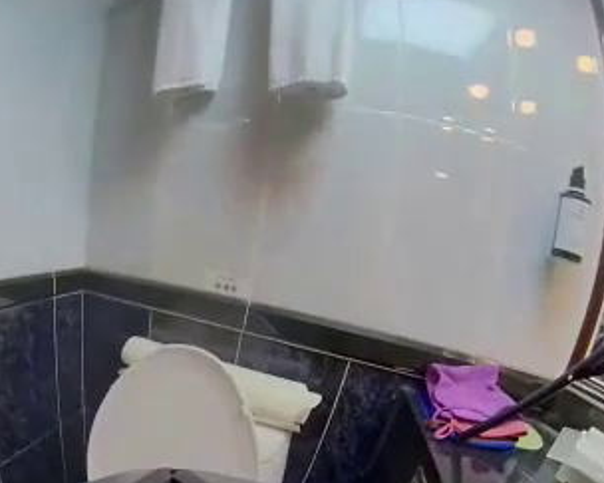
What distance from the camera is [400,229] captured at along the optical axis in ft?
1.977

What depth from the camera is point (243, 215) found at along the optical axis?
0.620m

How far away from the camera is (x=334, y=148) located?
1.999 feet

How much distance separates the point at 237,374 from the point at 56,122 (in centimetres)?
69.5

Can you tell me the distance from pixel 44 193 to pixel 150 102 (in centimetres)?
32.4

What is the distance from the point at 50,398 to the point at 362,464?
82.0cm

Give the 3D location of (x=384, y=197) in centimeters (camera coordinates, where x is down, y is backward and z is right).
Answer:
(-8.2, -60.4, 15.3)

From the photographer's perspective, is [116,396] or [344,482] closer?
[116,396]

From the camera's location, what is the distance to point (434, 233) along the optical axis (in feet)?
1.962

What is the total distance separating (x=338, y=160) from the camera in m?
0.610

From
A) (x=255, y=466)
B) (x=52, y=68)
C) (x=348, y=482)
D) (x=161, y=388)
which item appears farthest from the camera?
(x=348, y=482)

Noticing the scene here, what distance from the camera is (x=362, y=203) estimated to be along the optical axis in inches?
23.89

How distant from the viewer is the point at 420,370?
59.5 centimetres

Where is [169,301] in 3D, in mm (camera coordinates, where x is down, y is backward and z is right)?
(130, -628, -294)

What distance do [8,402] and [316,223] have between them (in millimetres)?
794

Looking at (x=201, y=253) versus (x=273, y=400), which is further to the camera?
(x=201, y=253)

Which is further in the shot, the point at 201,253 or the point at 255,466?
the point at 201,253

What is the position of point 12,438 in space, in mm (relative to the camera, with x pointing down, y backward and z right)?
(451, -374, -651)

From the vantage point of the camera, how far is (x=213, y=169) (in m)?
0.625

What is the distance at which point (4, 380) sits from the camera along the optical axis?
37.8 centimetres

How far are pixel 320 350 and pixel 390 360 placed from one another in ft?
0.459

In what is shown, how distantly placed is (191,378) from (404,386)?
0.432m

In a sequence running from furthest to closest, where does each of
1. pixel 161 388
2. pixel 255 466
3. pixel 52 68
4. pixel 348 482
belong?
pixel 348 482
pixel 52 68
pixel 161 388
pixel 255 466
